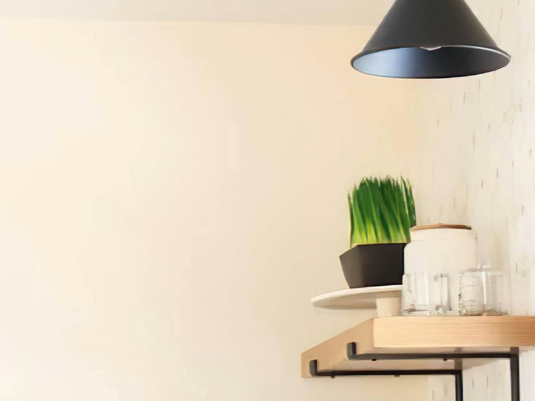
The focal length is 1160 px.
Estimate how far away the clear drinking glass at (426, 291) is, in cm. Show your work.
Opposite edges: (402, 293), (451, 293)
Physical span: about 9.2 cm
Span in pixels = 451 - 402 = 49 px
Distance from the camera = focal length * physical span / span in pixels = 1160 * 9.2 / 49 = 217.8 cm
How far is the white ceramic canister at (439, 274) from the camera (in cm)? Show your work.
Opposite edges: (439, 223), (439, 312)
Physical span: about 17.0 cm
Span in pixels = 312 - 223 = 89 px
Distance from the camera = focal length * physical span / span in pixels = 1160 * 17.0 / 89 = 221.6 cm
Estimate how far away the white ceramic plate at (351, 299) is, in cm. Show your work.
Opposite edges: (312, 305), (401, 299)
Physical span: about 18.4 cm
Span in pixels = sqrt((401 - 312)^2 + (305 - 299)^2) = 89 px
Distance from the camera = focal length * physical span / span in pixels = 1160 * 18.4 / 89 = 239.8 cm
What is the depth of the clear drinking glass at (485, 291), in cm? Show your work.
Opposite edges: (458, 291), (503, 291)
Physical span: about 8.4 cm
Span in pixels = 503 - 458 = 45 px
Distance from the camera = focal length * physical span / span in pixels = 1160 * 8.4 / 45 = 216.5 cm
